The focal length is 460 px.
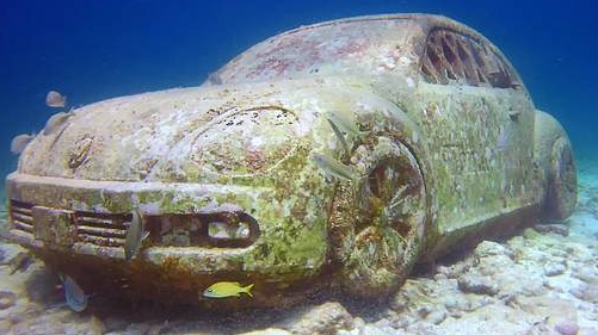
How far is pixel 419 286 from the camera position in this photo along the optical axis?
10.5 feet

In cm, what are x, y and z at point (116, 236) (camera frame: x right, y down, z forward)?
(-92, 35, 238)

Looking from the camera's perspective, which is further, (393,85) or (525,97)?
(525,97)

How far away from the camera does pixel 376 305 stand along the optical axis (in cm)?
283

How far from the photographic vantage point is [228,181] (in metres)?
2.32

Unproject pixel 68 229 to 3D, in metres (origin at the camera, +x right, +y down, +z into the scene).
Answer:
(-1.21, 0.33, 2.50)

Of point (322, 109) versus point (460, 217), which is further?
point (460, 217)

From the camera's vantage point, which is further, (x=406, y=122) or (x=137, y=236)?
(x=406, y=122)

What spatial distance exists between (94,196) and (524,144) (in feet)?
13.9

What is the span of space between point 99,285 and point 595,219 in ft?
19.4

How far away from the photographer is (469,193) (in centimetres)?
370

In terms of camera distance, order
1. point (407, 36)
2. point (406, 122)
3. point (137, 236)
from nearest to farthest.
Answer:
1. point (137, 236)
2. point (406, 122)
3. point (407, 36)

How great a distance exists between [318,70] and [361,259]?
1.83 m

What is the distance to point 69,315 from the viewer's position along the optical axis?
283 cm

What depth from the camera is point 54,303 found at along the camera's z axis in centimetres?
306

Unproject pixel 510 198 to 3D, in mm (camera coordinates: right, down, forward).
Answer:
(2062, 301, 4323)

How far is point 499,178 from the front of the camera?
4170mm

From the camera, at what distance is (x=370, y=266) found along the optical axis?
263 centimetres

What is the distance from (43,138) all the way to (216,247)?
5.78 ft

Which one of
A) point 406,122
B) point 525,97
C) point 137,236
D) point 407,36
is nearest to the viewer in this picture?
point 137,236

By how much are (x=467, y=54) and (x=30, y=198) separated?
13.5ft

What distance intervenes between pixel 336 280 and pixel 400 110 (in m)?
1.27

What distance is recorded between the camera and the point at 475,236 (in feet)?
13.0
